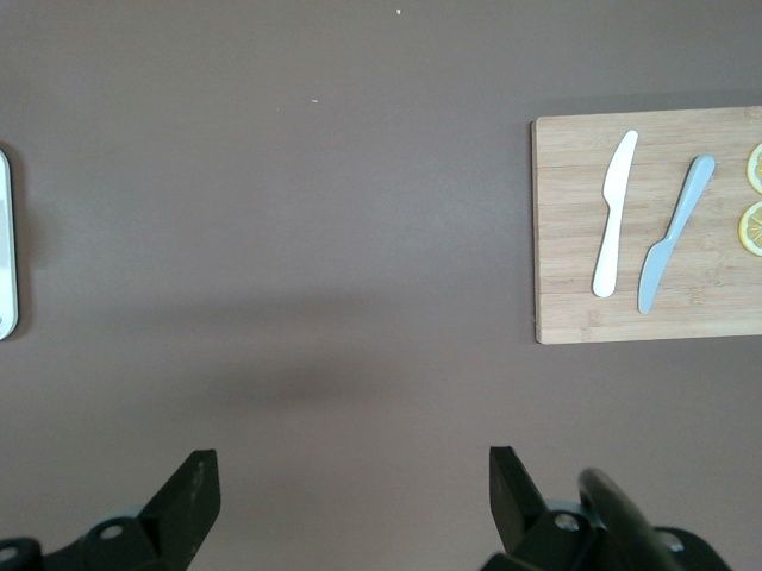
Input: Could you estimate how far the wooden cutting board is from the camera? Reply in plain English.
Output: 48.7 centimetres.
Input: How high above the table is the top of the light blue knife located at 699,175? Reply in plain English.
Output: Its top is 1.5 centimetres up.
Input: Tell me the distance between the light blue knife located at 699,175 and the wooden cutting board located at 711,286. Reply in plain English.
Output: Somewhere around 11.8 centimetres.
